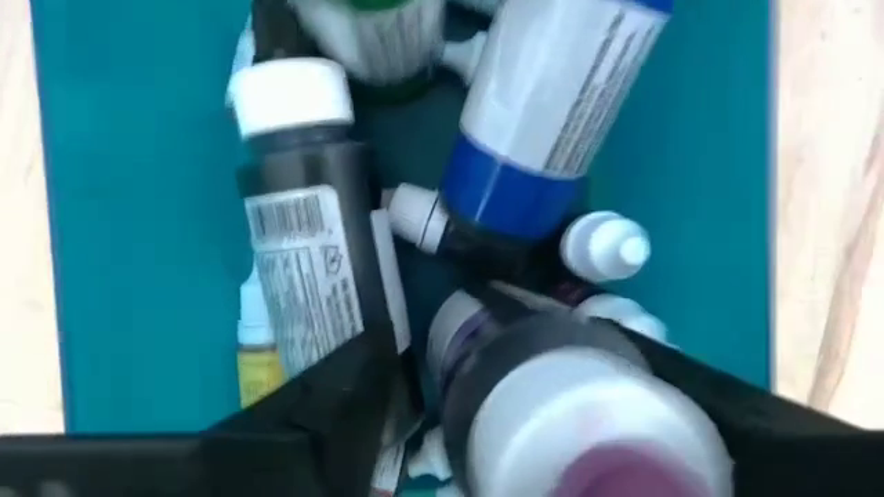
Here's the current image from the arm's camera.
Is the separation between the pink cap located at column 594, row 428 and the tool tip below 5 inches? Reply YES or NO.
YES
